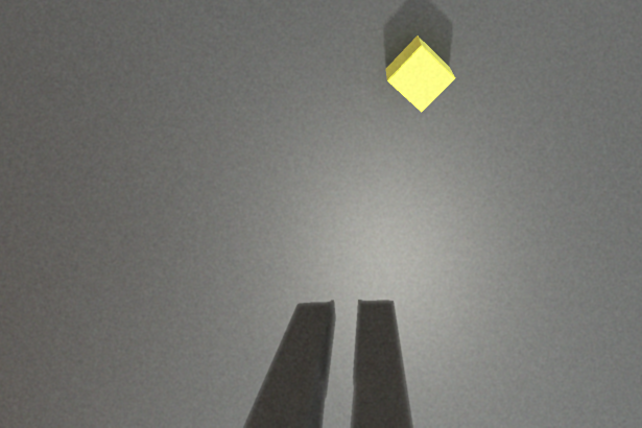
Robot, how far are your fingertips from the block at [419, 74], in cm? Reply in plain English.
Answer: Approximately 21.0 cm.
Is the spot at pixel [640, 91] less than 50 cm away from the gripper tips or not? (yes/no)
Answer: Yes.
